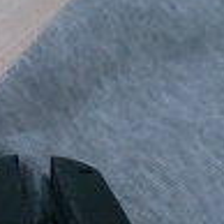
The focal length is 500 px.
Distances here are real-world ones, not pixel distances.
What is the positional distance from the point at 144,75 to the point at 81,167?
47mm

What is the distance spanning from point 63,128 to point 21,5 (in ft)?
0.20

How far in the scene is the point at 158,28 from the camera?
149mm

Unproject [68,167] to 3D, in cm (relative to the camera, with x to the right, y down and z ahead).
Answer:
(-0.8, 1.1, 9.7)

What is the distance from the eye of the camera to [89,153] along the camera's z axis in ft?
0.39

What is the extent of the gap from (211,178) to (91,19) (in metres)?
0.05

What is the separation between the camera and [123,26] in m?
0.14

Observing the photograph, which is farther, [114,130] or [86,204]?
[114,130]

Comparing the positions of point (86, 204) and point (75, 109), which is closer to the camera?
point (86, 204)

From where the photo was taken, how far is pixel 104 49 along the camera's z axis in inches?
5.35

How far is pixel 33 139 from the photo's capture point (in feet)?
0.38

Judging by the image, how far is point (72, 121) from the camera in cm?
12.4

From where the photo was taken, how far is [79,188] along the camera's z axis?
90 mm

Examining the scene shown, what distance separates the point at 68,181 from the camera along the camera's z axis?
91 millimetres

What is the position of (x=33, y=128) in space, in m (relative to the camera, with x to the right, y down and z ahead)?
(-0.018, 0.004, 0.118)

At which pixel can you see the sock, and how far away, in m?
(220,107), 0.135 m

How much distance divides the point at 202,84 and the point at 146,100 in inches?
0.64
